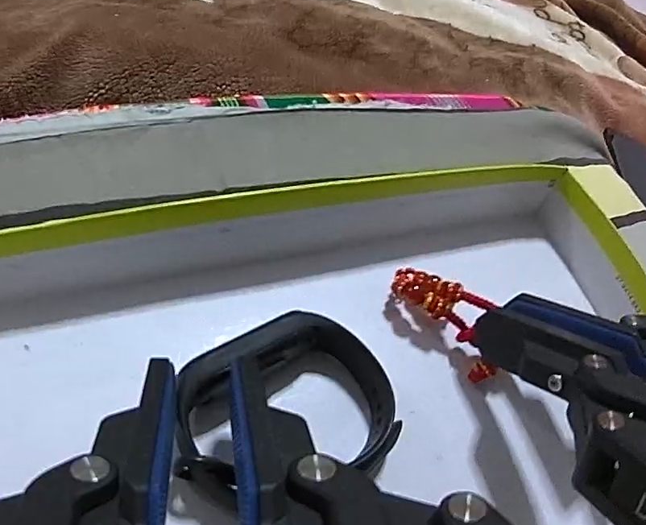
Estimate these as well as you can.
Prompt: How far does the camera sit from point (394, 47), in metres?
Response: 0.479 m

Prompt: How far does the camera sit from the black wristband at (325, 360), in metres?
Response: 0.160 m

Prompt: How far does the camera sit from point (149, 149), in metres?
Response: 0.200 m

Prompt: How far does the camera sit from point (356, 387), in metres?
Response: 0.157 m

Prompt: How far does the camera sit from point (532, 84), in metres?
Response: 0.506 m

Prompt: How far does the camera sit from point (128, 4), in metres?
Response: 0.403 m

